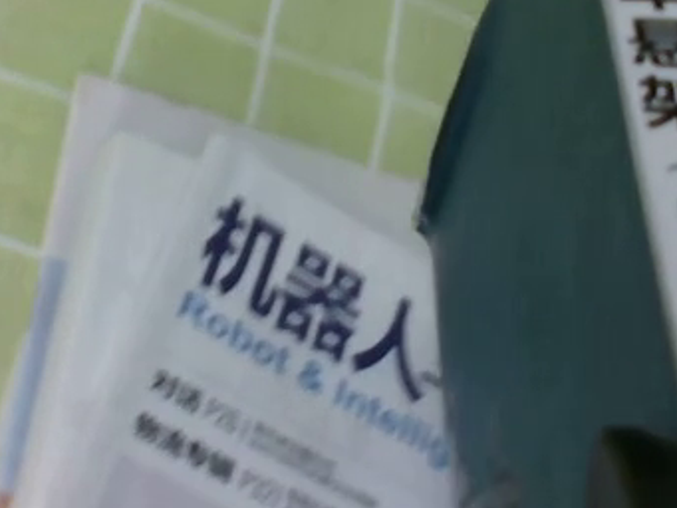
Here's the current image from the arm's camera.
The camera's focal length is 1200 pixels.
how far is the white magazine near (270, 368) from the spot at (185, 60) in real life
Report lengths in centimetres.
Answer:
9.5
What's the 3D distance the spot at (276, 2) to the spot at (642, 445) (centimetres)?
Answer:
28.2
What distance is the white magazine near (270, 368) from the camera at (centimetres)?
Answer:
31.8
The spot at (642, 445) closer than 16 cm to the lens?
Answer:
Yes
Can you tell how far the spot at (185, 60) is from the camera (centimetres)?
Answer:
34.6
